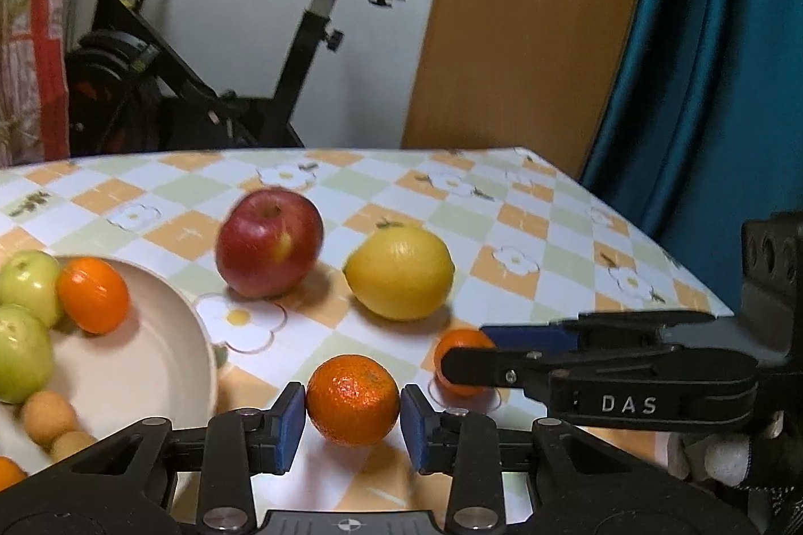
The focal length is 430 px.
In a selfie-style mirrored version of this photo, is the green apple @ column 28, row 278 on the right side?
Answer:
yes
In the camera's image, would moving the yellow lemon straight to the right head it toward the green apple?
Answer:
no
